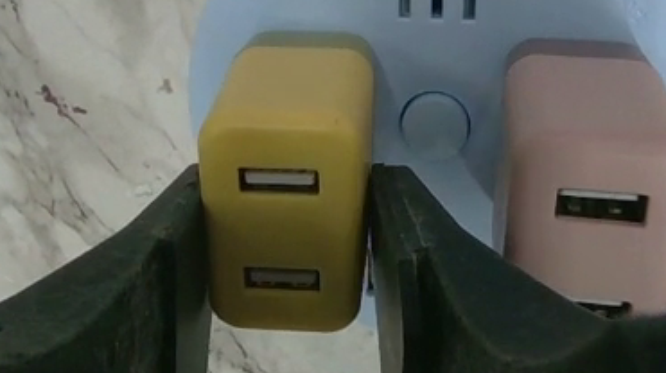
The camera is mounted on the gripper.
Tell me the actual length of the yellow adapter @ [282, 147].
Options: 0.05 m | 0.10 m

0.05 m

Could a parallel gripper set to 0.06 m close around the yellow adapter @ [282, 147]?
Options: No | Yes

Yes

